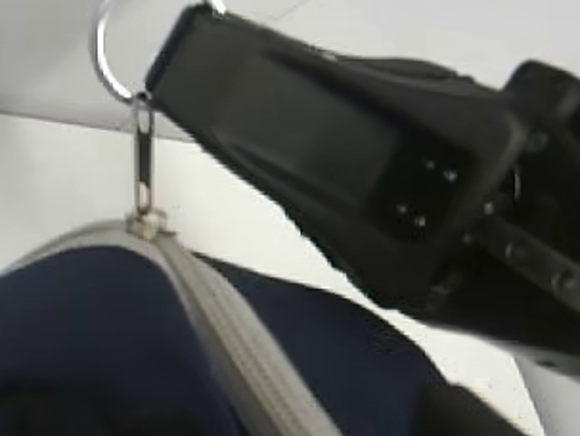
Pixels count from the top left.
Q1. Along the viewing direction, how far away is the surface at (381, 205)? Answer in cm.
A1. 22.1cm

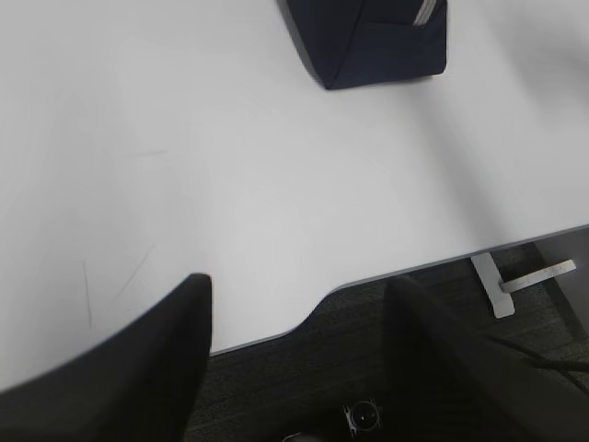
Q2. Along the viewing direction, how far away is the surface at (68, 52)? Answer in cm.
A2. 43.8cm

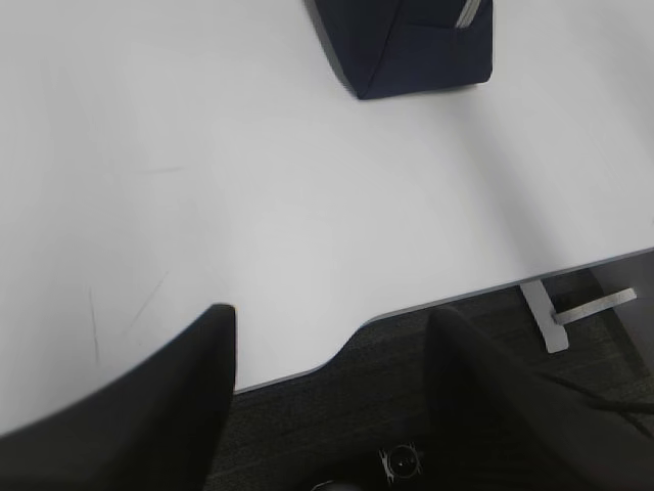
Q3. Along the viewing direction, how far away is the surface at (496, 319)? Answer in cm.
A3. 113.7cm

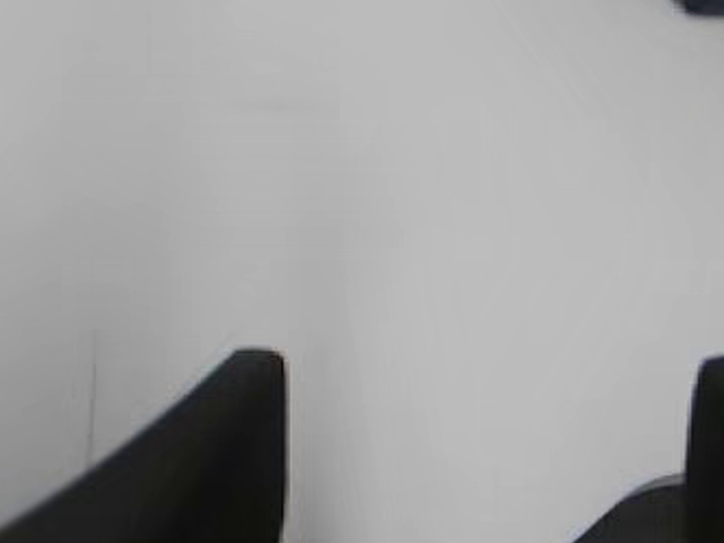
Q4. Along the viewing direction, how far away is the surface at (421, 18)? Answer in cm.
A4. 44.8cm

